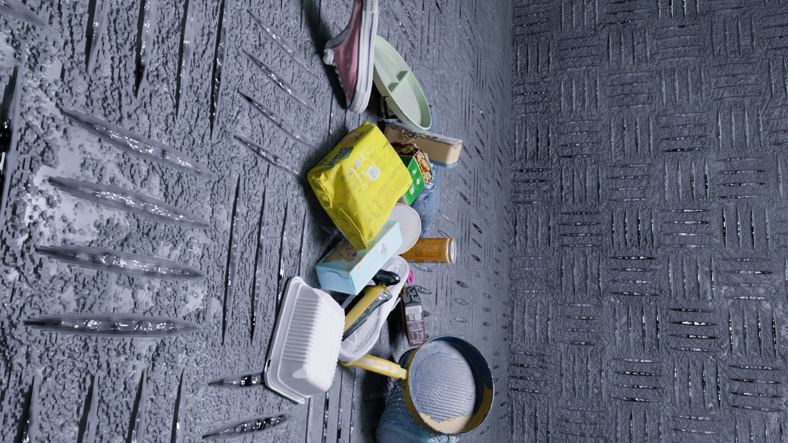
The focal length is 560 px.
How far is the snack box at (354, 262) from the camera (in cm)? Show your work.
Opposite edges: (326, 289), (395, 220)
True size ~ 17.4 cm
Apparent size = sqrt((395 - 326)**2 + (289 - 220)**2) = 98 px
Distance = focal length * true size / apparent size = 560 * 17.4 / 98 = 99.4 cm
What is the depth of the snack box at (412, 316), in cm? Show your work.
Opposite edges: (407, 286), (417, 346)
True size ~ 14.2 cm
Apparent size = sqrt((417 - 407)**2 + (346 - 286)**2) = 61 px
Distance = focal length * true size / apparent size = 560 * 14.2 / 61 = 130.4 cm
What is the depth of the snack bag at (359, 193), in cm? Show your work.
Opposite edges: (332, 221), (399, 155)
True size ~ 16.8 cm
Apparent size = sqrt((399 - 332)**2 + (221 - 155)**2) = 94 px
Distance = focal length * true size / apparent size = 560 * 16.8 / 94 = 100.1 cm
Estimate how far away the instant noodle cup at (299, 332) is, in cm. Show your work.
Opposite edges: (321, 290), (292, 401)
True size ~ 17.7 cm
Apparent size = sqrt((321 - 292)**2 + (401 - 290)**2) = 115 px
Distance = focal length * true size / apparent size = 560 * 17.7 / 115 = 86.2 cm
